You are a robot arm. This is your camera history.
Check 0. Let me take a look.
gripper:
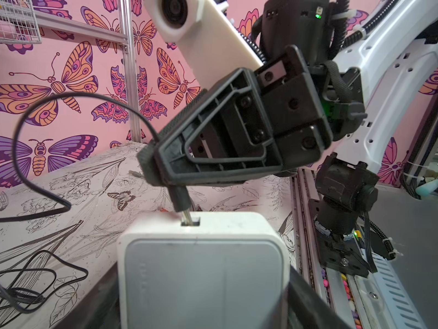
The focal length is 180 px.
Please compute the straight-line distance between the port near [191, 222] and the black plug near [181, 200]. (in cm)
1.0 centimeters.
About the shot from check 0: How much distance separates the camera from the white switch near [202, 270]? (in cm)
7.3 centimeters.
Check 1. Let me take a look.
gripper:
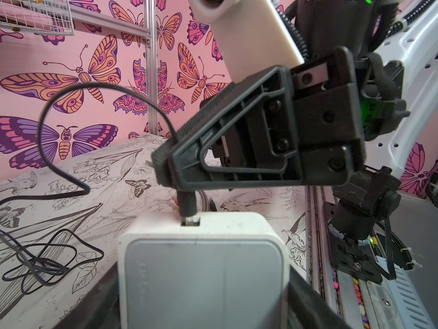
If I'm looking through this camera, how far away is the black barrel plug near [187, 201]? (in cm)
7.9 centimeters.
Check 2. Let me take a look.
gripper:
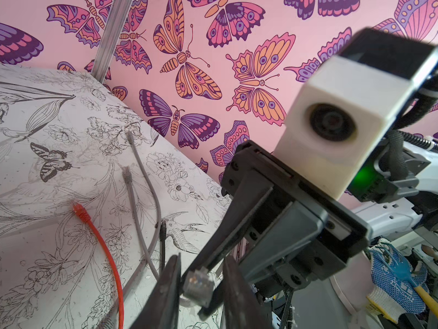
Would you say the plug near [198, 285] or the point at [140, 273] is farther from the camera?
The point at [140, 273].
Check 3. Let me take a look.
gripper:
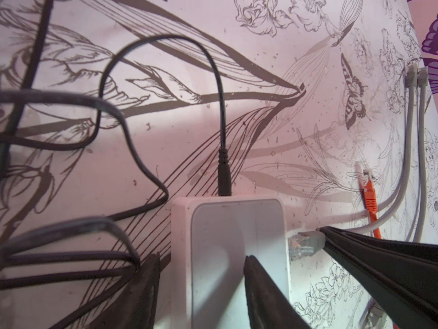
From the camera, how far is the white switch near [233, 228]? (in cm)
9.6 centimeters.
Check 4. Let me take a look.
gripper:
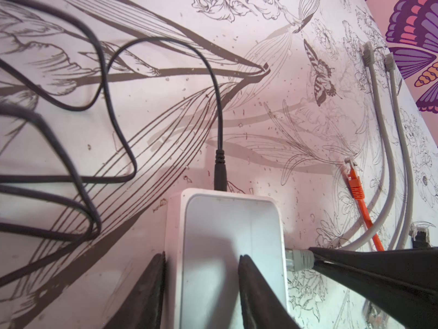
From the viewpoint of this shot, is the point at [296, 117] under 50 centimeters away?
Yes.
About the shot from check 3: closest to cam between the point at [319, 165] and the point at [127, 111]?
The point at [127, 111].
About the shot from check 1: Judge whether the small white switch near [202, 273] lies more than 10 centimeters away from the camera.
No.
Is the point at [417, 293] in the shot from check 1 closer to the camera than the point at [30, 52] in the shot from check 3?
No.
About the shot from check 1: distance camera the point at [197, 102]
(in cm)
78.3 centimeters.
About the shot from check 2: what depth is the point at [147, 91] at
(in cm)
66.3 centimeters.
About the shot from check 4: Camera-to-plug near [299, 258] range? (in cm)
13.3 centimeters.
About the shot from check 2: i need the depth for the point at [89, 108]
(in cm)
48.8 centimeters.
